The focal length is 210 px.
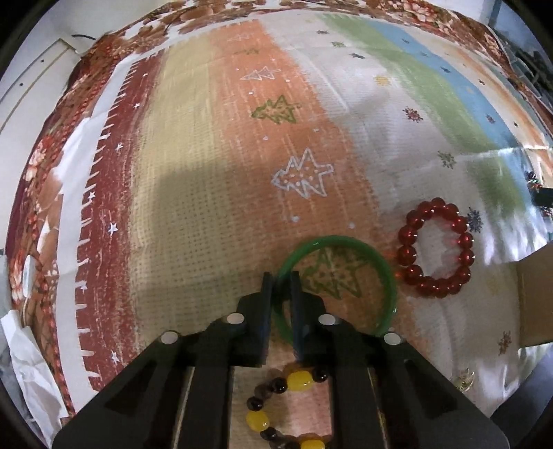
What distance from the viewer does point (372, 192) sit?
0.439 ft

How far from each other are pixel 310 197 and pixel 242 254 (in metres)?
0.056

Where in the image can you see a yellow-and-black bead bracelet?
(277, 408)

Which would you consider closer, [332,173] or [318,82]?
[332,173]

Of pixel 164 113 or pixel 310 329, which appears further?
pixel 164 113

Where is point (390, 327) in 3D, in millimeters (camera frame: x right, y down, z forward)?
(66, 60, 104)

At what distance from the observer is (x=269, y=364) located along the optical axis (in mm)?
102

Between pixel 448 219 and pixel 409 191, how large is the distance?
0.040m

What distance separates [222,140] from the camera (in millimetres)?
155

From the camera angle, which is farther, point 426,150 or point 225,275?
point 426,150

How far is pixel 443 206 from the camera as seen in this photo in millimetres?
121

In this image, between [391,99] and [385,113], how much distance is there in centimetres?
3.2

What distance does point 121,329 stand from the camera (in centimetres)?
10.9

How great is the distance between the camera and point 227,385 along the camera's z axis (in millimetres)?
47

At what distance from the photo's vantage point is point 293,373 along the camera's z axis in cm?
9.5

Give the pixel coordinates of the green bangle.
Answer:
(380, 263)

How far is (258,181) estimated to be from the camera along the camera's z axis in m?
0.140

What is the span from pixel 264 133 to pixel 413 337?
0.587ft

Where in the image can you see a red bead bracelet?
(436, 252)

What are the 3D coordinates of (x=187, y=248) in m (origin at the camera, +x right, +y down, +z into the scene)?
(-0.061, 0.014, 0.129)
